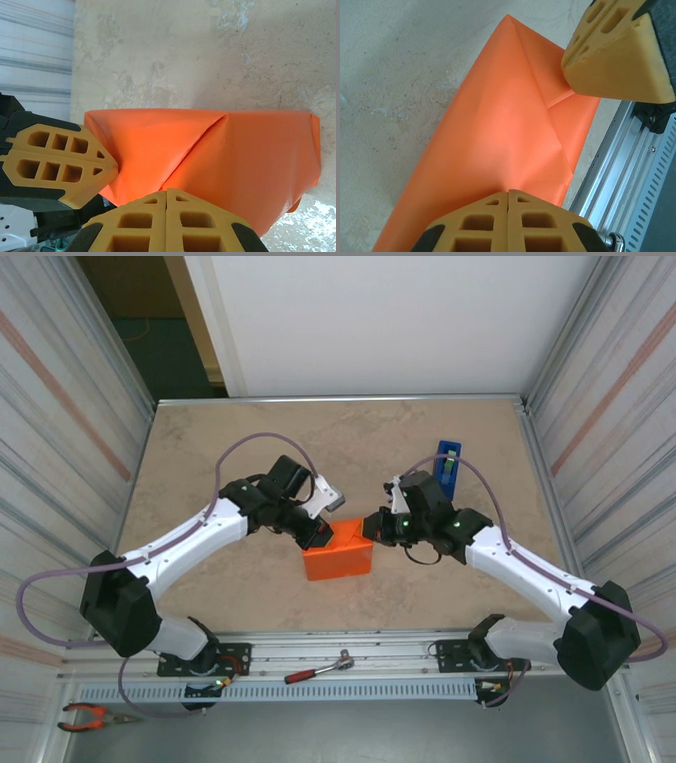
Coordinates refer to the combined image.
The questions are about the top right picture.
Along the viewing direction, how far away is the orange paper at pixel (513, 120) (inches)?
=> About 3.7 inches.
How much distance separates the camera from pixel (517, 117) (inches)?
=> About 3.7 inches.
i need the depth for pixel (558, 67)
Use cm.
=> About 10.5 centimetres.
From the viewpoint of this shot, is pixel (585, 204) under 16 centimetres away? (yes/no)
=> No.
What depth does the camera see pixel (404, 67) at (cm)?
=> About 22.3 centimetres.
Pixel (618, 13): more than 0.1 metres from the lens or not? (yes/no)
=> No.
